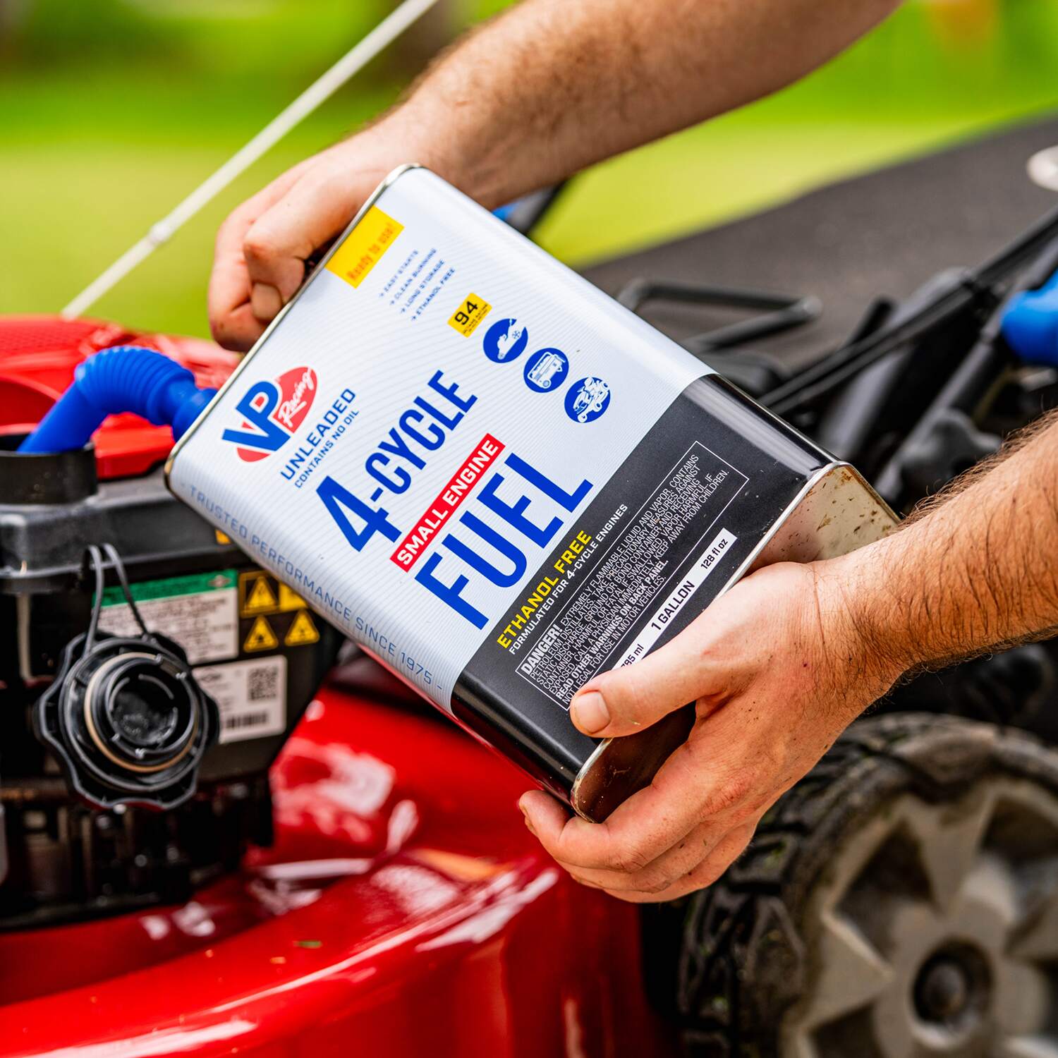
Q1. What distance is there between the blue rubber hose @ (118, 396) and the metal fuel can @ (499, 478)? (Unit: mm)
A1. Around 187 mm.

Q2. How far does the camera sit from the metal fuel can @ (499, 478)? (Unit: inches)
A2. Roughly 36.7 in.

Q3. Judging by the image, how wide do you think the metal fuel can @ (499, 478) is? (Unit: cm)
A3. About 18.0 cm across.

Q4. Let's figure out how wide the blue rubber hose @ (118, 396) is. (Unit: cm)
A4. Just about 2.9 cm.

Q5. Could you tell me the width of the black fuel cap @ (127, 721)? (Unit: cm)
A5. That'd be about 7.0 cm.

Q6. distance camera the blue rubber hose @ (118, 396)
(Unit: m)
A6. About 0.995 m.

